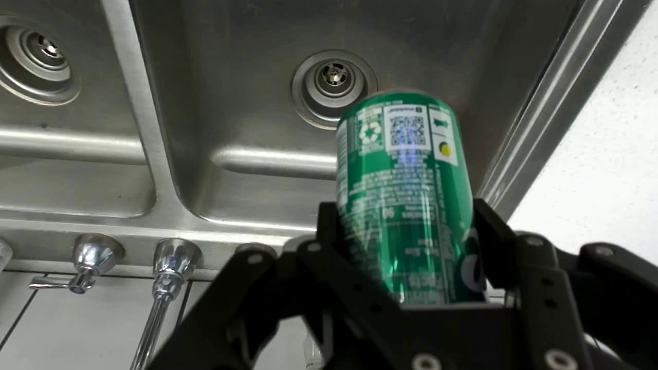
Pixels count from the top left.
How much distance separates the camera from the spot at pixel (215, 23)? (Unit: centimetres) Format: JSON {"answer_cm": 42.6}
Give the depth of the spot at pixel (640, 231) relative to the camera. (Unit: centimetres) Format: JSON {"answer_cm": 49.3}
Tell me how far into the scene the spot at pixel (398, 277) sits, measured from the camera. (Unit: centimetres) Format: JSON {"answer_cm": 12.6}
